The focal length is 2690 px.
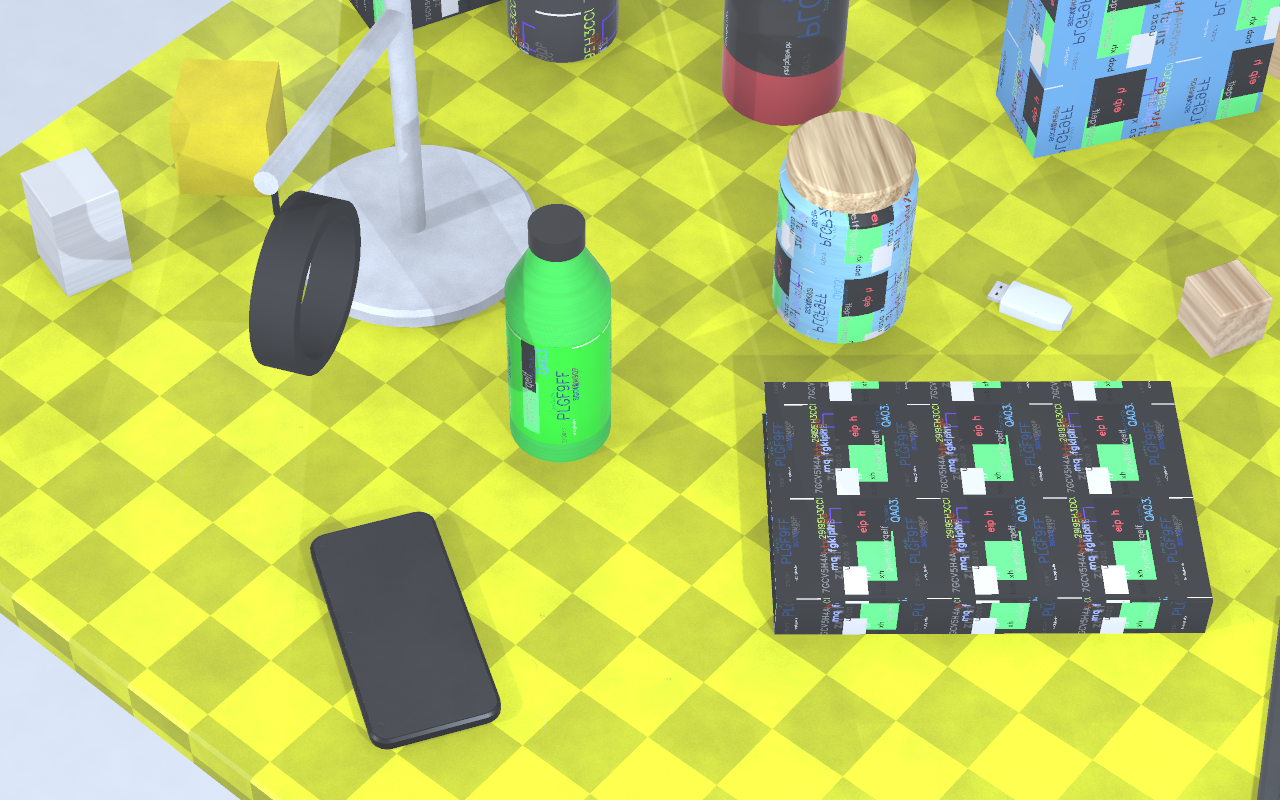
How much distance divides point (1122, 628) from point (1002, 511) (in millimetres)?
88

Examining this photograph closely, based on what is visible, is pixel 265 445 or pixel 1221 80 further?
pixel 1221 80

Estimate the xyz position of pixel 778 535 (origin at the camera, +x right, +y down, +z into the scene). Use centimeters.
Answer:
(7.3, 7.1, 141.9)

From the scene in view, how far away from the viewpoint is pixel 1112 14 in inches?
62.42

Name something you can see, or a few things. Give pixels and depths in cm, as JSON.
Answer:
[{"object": "block", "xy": [225, 124], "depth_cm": 158.6}, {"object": "plug", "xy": [1031, 305], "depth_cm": 155.8}]

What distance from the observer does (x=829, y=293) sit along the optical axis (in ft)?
4.966

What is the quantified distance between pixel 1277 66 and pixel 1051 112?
324 millimetres

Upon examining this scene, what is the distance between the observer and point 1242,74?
1.658 meters

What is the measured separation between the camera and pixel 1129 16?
1.591m

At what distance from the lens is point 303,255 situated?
1.332m

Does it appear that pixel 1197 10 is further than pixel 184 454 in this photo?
Yes

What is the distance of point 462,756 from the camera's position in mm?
1356

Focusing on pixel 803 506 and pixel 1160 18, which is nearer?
pixel 803 506

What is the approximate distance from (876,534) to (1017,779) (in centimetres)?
15.3

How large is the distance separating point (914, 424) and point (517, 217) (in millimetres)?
283

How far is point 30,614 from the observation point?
4.655ft

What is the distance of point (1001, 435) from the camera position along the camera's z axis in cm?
146.8

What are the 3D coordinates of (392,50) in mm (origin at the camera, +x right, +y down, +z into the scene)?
(-137, -193, 1485)
